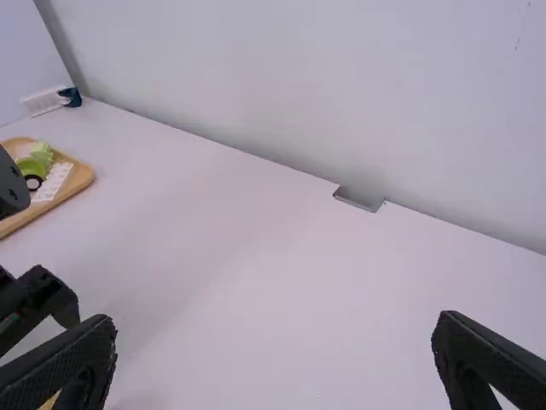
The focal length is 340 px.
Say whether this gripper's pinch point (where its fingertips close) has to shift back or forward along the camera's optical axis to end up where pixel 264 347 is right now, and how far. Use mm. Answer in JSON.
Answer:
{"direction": "forward", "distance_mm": 214}

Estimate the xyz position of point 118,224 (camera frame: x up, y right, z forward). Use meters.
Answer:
(-0.021, -0.211, 0.452)

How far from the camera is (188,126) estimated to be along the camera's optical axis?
671mm

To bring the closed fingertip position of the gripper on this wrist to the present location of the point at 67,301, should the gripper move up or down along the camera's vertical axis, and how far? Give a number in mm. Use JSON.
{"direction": "down", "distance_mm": 36}

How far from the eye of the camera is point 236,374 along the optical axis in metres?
0.29

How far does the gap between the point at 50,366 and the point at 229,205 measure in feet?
1.31

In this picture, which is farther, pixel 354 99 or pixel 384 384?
pixel 354 99

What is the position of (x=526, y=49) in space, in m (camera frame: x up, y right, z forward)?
(0.142, 0.226, 0.296)

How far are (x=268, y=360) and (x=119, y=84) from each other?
69.2 centimetres

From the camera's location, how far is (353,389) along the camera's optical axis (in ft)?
0.91

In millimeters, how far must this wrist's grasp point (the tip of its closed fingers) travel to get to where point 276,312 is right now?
250

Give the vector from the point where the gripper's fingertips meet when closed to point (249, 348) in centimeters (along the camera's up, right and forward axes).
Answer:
(-9.4, -2.3, 21.4)

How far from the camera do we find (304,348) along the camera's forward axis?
306mm

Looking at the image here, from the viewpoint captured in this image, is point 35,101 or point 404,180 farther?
point 35,101

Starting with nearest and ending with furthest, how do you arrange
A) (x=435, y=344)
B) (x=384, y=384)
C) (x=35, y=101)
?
(x=435, y=344) < (x=384, y=384) < (x=35, y=101)

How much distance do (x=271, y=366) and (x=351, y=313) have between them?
0.09 metres

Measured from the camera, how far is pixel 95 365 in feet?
0.28

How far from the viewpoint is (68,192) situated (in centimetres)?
49.8

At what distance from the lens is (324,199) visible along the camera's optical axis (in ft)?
1.52

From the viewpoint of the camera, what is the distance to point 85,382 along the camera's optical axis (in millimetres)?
83

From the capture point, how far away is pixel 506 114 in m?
0.33

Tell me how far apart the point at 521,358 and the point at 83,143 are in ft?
2.36

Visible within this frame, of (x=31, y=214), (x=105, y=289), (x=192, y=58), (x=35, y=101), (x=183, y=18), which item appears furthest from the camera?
(x=35, y=101)

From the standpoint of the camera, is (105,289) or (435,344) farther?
(105,289)

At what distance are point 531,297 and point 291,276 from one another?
0.788 feet

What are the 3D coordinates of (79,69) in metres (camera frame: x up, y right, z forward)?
(0.339, -0.473, 0.806)

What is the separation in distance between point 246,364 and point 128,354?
11.4 centimetres
